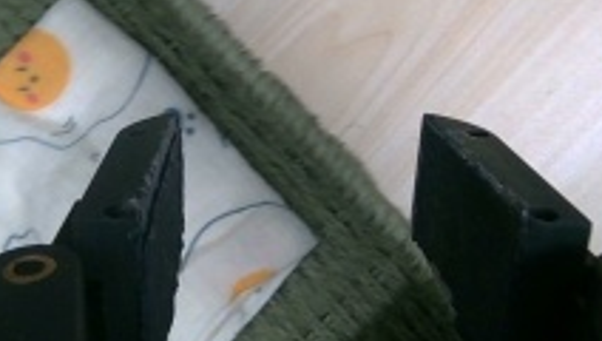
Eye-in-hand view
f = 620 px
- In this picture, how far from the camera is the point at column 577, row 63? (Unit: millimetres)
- Looks like 265 mm.
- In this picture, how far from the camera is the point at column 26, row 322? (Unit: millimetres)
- Looks like 60 mm.
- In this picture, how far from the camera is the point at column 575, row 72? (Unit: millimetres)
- Looks like 265 mm.
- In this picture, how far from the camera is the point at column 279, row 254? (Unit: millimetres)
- Looks like 240 mm.
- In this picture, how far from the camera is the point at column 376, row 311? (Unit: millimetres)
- Looks like 258 mm.
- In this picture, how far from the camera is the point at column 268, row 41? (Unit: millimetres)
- Looks like 257 mm.
